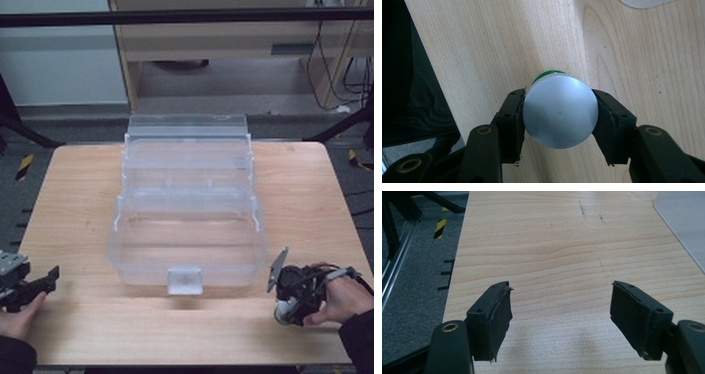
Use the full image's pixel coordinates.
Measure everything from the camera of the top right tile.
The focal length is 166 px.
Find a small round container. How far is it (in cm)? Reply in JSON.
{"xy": [559, 114], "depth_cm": 8.4}
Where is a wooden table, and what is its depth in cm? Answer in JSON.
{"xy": [629, 49], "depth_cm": 13.2}
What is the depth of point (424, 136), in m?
0.25
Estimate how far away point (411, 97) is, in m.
0.23
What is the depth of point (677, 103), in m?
0.14
